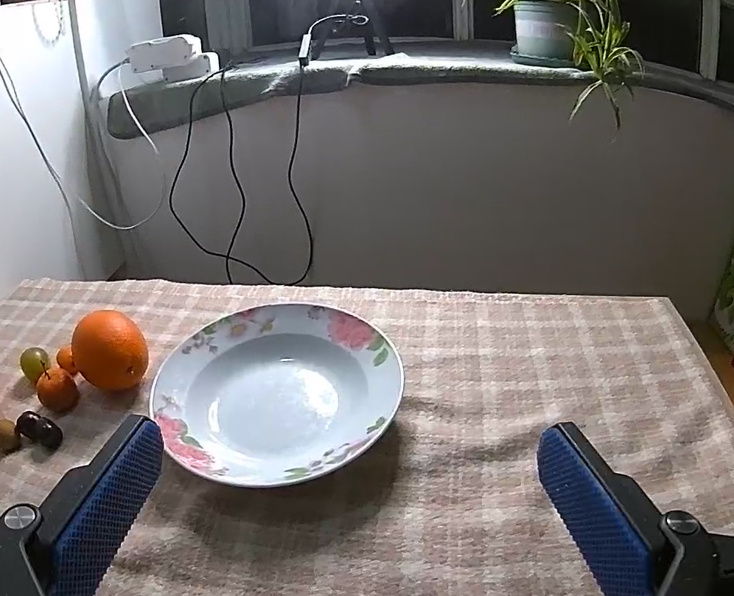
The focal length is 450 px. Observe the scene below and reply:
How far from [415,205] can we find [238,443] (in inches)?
19.63

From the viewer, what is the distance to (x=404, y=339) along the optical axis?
0.391 metres

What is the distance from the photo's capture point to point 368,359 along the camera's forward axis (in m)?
0.335

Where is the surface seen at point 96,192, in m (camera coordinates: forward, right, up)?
(0.705, -0.488, 0.192)

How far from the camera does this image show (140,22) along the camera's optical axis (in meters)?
0.742

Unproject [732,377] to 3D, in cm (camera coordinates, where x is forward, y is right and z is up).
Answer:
(63.7, 68.7, -14.9)

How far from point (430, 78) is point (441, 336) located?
0.394 meters

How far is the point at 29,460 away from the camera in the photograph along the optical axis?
270mm

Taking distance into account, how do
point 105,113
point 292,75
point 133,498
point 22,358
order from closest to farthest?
point 133,498
point 22,358
point 292,75
point 105,113

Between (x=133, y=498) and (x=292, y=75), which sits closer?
(x=133, y=498)

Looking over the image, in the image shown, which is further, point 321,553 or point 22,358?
point 22,358

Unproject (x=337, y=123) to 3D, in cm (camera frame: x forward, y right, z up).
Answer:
(63.1, -4.2, 25.6)

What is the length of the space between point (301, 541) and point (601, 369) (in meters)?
0.271

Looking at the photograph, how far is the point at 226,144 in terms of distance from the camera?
2.132 feet

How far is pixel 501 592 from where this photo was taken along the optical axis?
0.202 metres

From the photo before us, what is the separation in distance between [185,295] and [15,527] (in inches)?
16.99

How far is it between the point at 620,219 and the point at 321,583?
702 mm

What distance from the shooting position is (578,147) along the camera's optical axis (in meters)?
0.615

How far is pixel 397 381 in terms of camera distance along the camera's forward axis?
30.4 cm

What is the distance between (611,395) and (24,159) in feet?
2.567

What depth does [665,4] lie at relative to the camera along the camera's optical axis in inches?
39.59

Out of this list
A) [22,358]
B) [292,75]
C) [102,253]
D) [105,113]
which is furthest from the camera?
[102,253]
